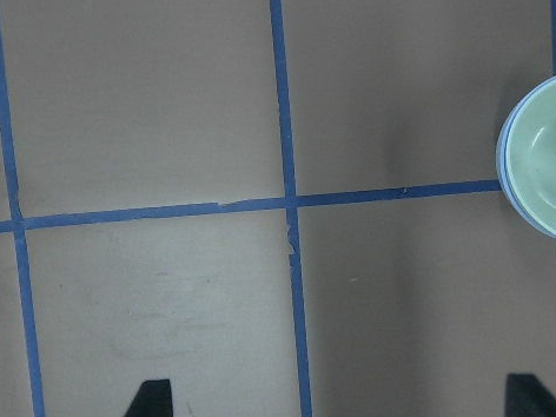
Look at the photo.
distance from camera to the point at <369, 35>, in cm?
The camera is 46.3cm from the point at <369, 35>.

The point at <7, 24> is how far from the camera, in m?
It's roughly 0.469m from the lens.

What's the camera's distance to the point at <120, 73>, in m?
Looks like 0.472m.

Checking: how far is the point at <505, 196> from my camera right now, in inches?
Close to 17.4in.

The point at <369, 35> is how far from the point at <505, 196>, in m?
Straight line: 0.177m.

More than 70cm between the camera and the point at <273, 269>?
no

